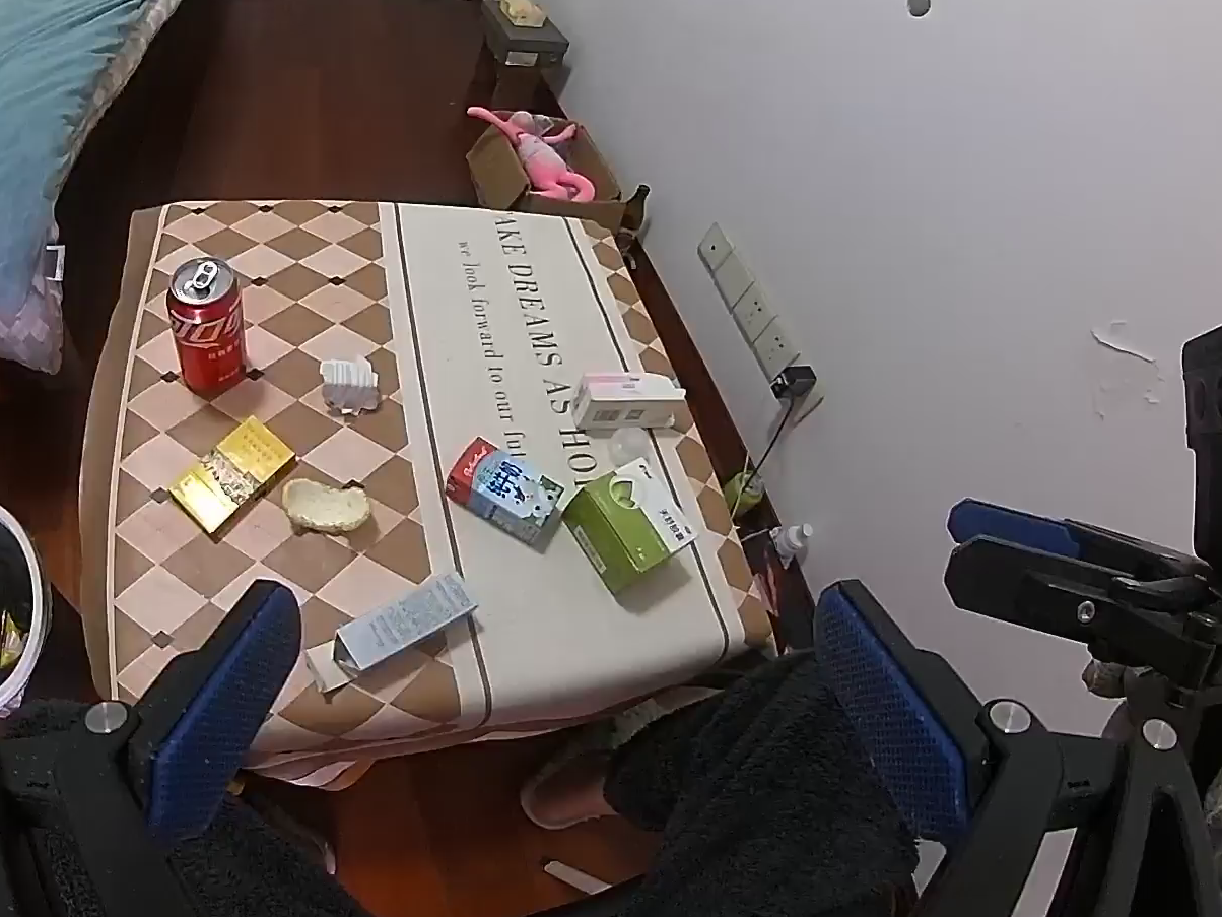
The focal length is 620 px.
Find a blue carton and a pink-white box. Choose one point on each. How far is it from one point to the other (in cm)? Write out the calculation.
Blue carton: pixel (505, 493), depth ≈ 50.2 cm
Pink-white box: pixel (630, 401), depth ≈ 58.9 cm
Difference across the image ≈ 13.4 cm
Depth difference = 58.9 − 50.2 = 8.7 cm
Straight-line distance = √(difference across the image² + depth difference²) = √(13.4² + 8.7²) = 16.0 cm
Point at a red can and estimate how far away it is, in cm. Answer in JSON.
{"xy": [206, 328], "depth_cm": 43.1}
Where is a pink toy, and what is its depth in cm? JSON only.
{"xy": [541, 160], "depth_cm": 134.3}
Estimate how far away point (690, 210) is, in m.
1.280
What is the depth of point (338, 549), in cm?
45.8
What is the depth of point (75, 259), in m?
0.989
